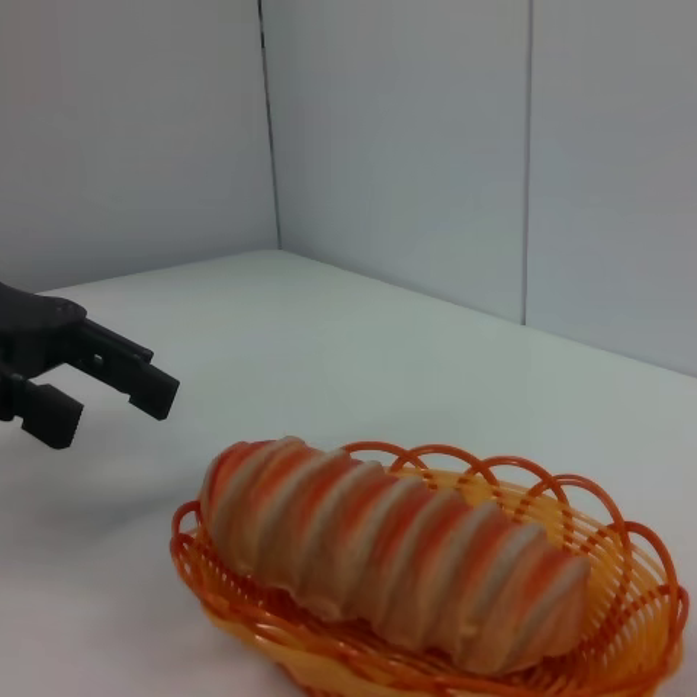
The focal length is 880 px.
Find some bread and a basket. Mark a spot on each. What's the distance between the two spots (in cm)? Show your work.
Bread: at (362, 543), depth: about 31.0 cm
Basket: at (629, 649), depth: about 29.3 cm
Difference in the image plane: about 9.4 cm
Depth difference = 31.0 - 29.3 = 1.7 cm
Straight-line distance = sqrt(difference in the image plane^2 + depth difference^2) = sqrt(9.4^2 + 1.7^2) = 9.6 cm
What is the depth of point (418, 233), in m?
0.77
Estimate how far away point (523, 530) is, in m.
0.31
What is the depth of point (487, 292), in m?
0.71
